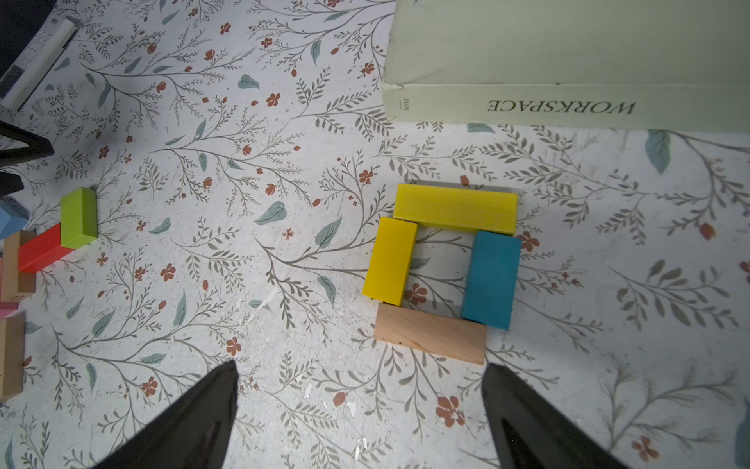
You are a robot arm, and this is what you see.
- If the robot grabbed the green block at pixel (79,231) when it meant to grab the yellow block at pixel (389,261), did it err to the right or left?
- Left.
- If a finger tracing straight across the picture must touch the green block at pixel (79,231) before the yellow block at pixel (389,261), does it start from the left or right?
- Left.
